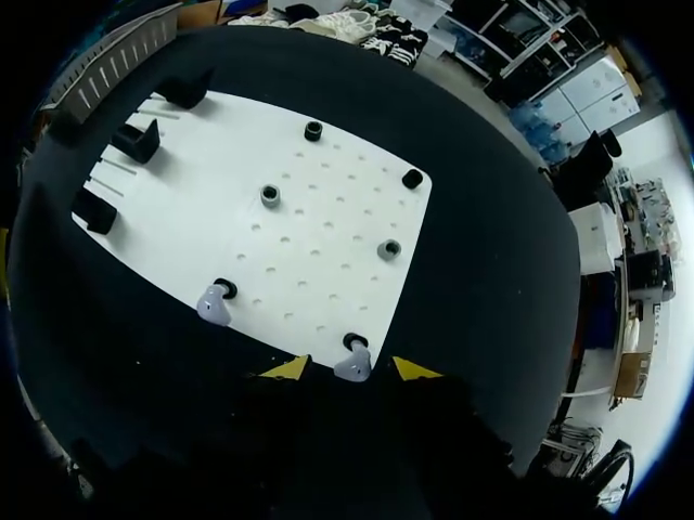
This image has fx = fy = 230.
Question: is the point at (434, 341) nearer to camera compared to the point at (432, 103)
A) Yes
B) No
Answer: A) Yes

Question: Please report the distance between the lens and the point at (227, 278).
A) 0.068 m
B) 0.120 m
C) 0.022 m
D) 0.039 m
Answer: B) 0.120 m

Question: Compare the depth of the point at (378, 456) and the point at (427, 93). Which is farther?
A) the point at (427, 93)
B) the point at (378, 456)
Answer: A) the point at (427, 93)

Question: What depth does the camera see the point at (530, 309) at?
A) 0.199 m
B) 0.059 m
C) 0.088 m
D) 0.132 m
Answer: A) 0.199 m

Question: Let me know the depth of the point at (445, 96).
A) 0.215 m
B) 0.101 m
C) 0.459 m
D) 0.982 m
Answer: A) 0.215 m

